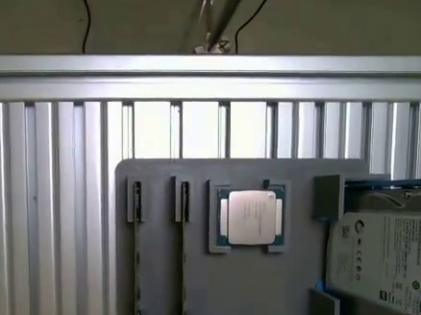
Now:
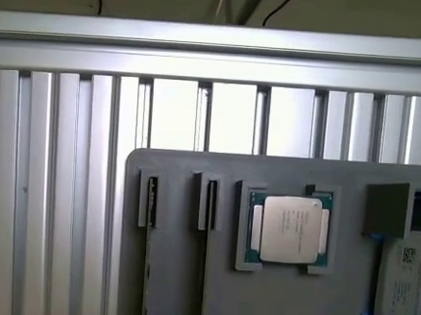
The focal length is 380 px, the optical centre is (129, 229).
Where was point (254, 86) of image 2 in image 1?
[216, 102]
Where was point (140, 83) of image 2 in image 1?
[123, 105]
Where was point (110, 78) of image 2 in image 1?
[98, 103]
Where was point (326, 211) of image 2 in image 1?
[279, 201]
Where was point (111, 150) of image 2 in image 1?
[103, 161]
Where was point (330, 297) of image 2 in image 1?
[289, 270]
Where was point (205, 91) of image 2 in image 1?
[177, 108]
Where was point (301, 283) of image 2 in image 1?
[264, 260]
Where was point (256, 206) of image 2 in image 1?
[222, 200]
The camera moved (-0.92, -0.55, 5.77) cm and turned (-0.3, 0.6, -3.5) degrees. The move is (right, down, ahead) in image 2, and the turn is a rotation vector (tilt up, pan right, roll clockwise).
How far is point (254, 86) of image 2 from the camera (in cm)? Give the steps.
In image 1: (216, 102)
Lens distortion: small
With the camera's turn undone = (216, 102) rotated by (0.3, -0.6, 3.5) degrees = (220, 106)
Disparity in x = 220 - 254 = -34 px
Pixels from centre = 220 - 129 = 91 px
Depth = (focal length * move right - pixels from centre * move ahead) / disparity = (380 * (-0.92) - 91 * 5.77) / (-34) = (-349.6 - 525.07) / (-34) = -874.67 / (-34) = 25.7 cm
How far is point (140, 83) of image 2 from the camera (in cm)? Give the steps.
In image 1: (123, 105)
Lens distortion: small
With the camera's turn undone = (123, 105) rotated by (0.3, -0.6, 3.5) degrees = (127, 103)
Disparity in y = 103 - 83 = 20 px
Pixels from centre = 103 - 229 = -126 px
Depth = (focal length * move down - pixels from centre * move ahead) / disparity = (380 * (-0.55) - (-126) * 5.77) / 20 = (-209 - (-727.02)) / 20 = 518.02 / 20 = 25.9 cm
